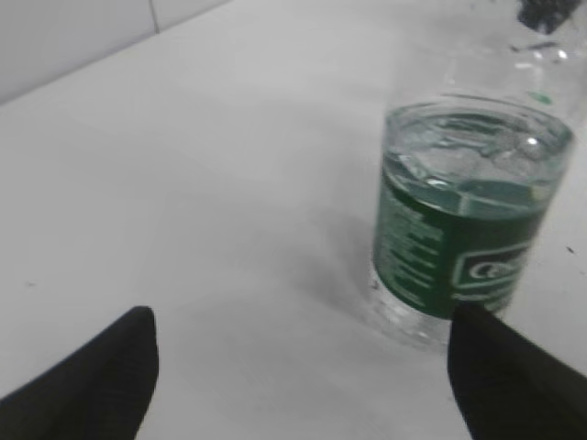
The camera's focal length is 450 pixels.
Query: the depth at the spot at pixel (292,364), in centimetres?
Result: 19.2 centimetres
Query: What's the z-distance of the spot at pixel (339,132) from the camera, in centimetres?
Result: 31.9 centimetres
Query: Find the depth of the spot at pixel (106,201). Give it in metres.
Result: 0.274 metres
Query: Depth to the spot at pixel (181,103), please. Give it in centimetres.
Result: 36.2 centimetres
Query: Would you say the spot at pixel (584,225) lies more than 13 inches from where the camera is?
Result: no
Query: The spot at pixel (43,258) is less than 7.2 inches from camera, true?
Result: no
